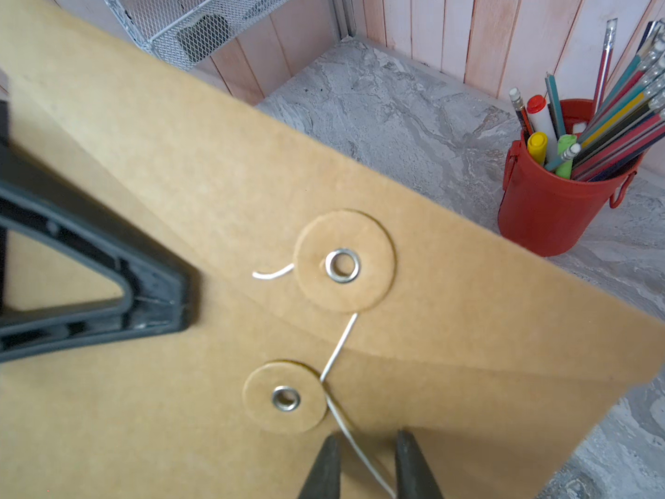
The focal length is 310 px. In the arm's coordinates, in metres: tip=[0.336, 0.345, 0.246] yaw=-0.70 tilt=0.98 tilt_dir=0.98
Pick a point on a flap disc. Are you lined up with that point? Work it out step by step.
Flap disc: pixel (344, 263)
Where the gripper would land, going straight down: (373, 452)
Error right in the picture: about 0.001 m
Error up in the picture: about 0.036 m
Picture right, in the arm's axes = (cos(yaw), sin(yaw)) = (cos(-0.70), sin(-0.70)) = (0.765, -0.644)
Picture up, in the arm's axes = (-sin(yaw), cos(yaw)) = (0.644, 0.765)
Move = error right * picture right + error up * picture up = 0.001 * (0.765, -0.644) + 0.036 * (0.644, 0.765) = (0.024, 0.027) m
Target = tip + move = (0.336, 0.345) + (0.024, 0.027) = (0.360, 0.372) m
Length of the move = sqrt(0.024^2 + 0.027^2) = 0.036 m
Lined up (within 0.02 m)? 0.036 >= 0.02, so no
